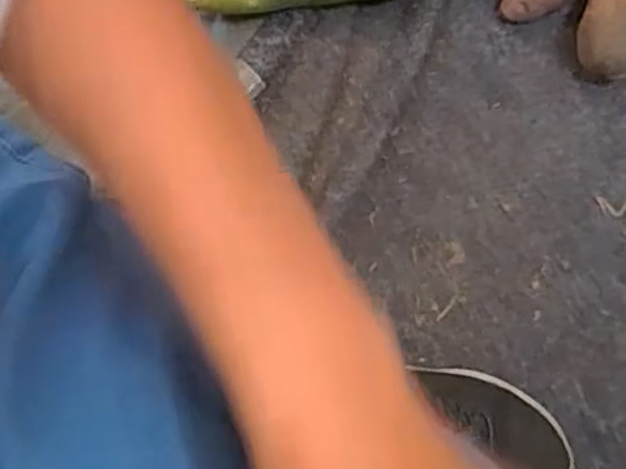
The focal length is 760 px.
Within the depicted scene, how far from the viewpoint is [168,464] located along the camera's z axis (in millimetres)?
259

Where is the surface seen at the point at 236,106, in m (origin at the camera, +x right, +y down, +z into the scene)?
(-0.024, -0.041, 0.238)

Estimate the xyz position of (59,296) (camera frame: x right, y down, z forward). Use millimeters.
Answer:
(-101, 24, 309)

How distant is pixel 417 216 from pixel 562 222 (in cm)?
13.3

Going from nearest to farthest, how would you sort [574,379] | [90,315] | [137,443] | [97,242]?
[137,443] < [90,315] < [97,242] < [574,379]

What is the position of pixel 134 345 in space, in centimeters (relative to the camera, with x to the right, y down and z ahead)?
(-6.8, 4.3, 29.7)

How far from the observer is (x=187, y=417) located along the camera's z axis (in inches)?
10.69

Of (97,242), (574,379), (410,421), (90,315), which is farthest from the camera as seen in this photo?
(574,379)

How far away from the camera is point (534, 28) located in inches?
28.05

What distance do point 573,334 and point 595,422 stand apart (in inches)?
3.08

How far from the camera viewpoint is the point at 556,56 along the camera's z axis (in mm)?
711

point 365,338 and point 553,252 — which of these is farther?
point 553,252

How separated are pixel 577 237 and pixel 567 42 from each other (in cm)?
19.0

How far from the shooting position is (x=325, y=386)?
0.664 feet

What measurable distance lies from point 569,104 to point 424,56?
0.480ft

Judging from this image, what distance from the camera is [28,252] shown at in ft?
1.043

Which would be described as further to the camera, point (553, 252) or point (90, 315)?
point (553, 252)

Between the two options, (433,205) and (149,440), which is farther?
(433,205)

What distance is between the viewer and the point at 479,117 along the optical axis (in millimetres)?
704

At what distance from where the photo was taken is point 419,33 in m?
0.696

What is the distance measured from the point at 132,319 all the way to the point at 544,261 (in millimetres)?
469

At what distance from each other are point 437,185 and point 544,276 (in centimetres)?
12.8

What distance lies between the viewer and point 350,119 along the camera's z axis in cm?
70.5
